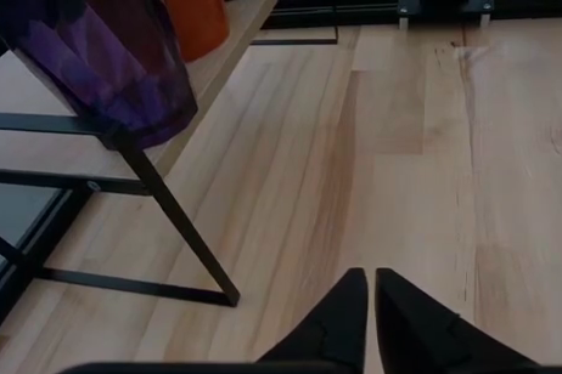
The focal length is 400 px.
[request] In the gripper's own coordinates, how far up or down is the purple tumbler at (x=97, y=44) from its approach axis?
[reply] Move the gripper 7.1 cm up.
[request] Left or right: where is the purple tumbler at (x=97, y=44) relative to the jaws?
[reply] The purple tumbler at (x=97, y=44)? left.
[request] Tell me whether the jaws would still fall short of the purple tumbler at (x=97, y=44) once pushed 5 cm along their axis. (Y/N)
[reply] Y
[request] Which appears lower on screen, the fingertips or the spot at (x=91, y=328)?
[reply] The spot at (x=91, y=328) is lower in the photo.
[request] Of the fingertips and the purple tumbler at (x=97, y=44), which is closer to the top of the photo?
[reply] The purple tumbler at (x=97, y=44) is nearer the top of the photo than the fingertips.
